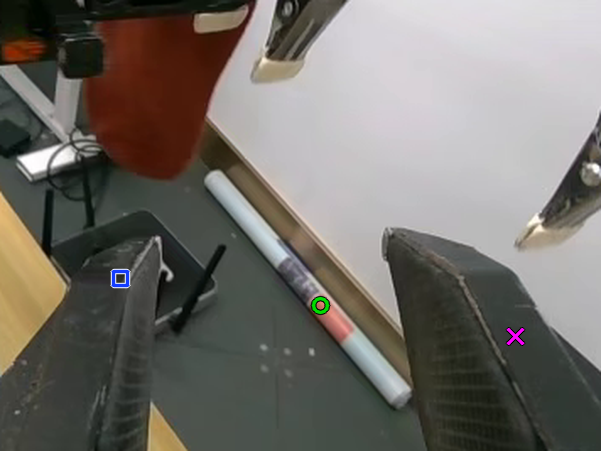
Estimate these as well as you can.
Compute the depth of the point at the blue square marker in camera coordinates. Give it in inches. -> 3.2 in
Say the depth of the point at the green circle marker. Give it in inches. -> 50.4 in
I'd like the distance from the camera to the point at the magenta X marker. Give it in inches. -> 2.8 in
